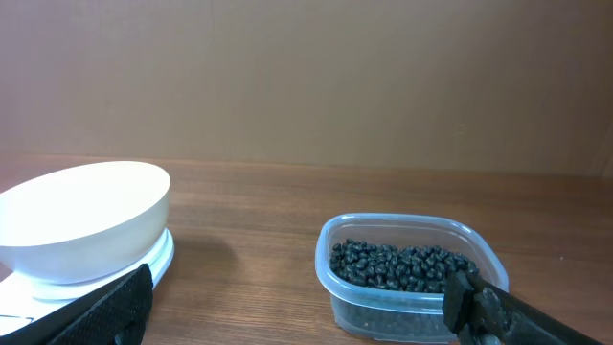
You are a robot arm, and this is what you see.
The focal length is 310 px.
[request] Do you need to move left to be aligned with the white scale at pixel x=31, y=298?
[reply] Yes
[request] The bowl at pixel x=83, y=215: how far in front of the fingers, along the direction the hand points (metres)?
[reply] About 0.246 meters
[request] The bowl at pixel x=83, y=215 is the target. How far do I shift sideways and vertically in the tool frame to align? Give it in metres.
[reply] Left: 0.269 meters / down: 0.133 meters
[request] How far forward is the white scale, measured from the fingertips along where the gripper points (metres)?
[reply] About 0.145 meters
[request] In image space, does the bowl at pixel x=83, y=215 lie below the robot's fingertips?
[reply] No
